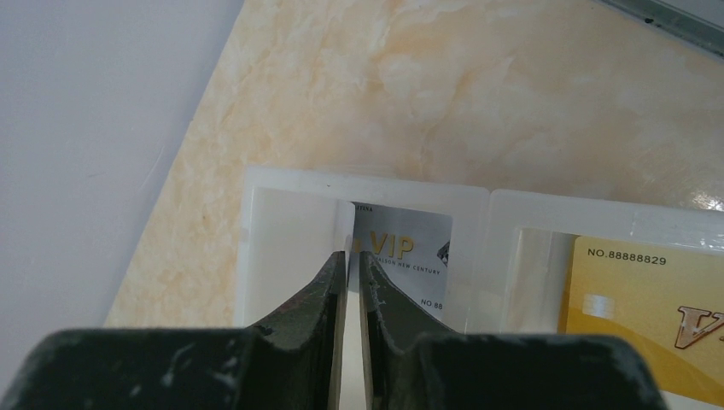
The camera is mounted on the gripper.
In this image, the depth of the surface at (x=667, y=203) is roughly 150 millimeters.
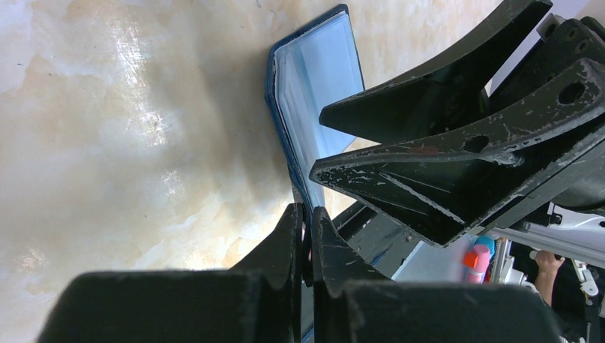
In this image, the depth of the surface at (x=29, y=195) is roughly 125 millimeters.
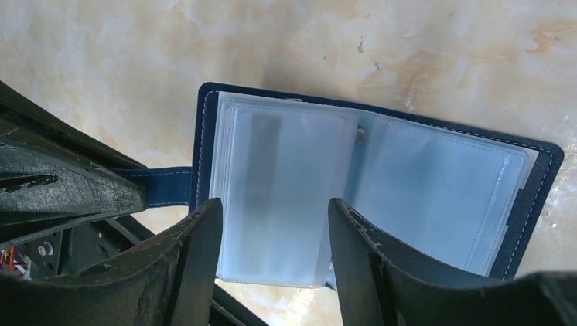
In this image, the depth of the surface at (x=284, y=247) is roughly 169 millimeters.
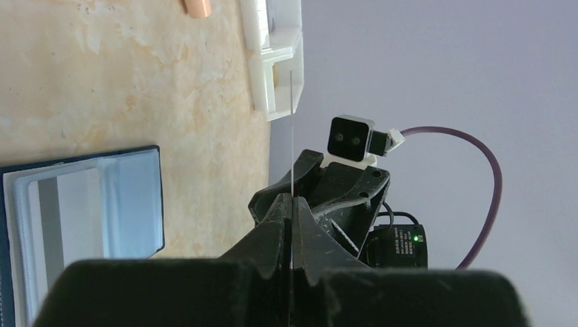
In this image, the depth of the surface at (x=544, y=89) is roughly 699 millimeters.
